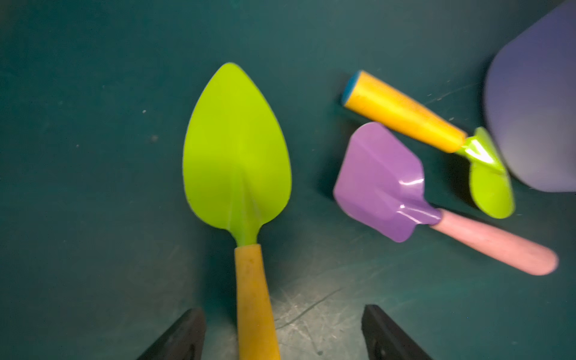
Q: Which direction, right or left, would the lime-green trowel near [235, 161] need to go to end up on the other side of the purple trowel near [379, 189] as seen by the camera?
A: right
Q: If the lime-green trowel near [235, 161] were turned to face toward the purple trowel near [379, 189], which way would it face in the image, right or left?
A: right
